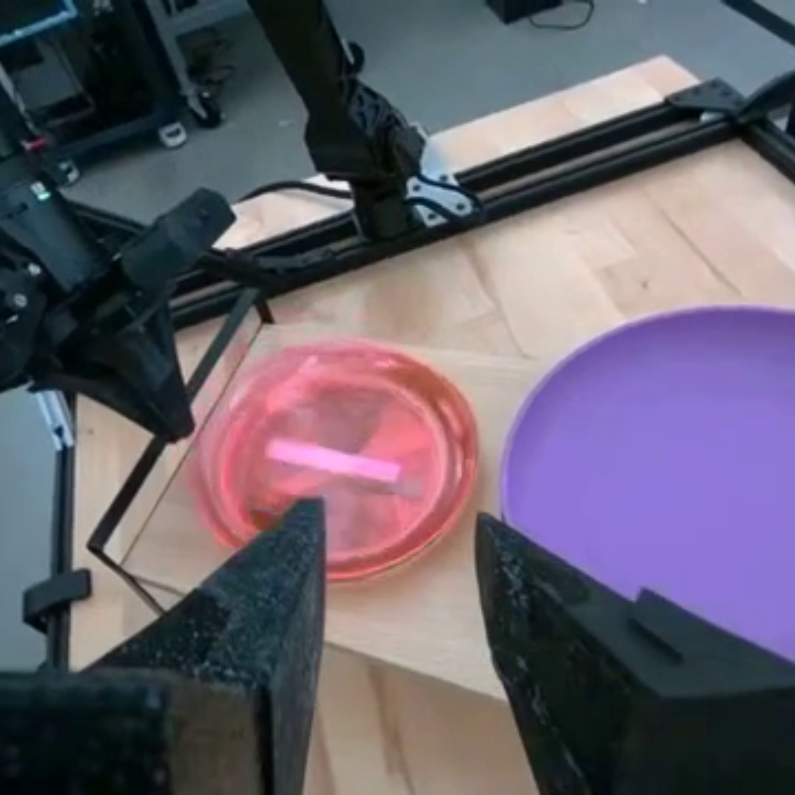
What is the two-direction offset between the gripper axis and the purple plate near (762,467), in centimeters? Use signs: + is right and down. (18.1, 7.9)
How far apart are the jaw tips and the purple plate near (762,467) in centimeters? 27.0
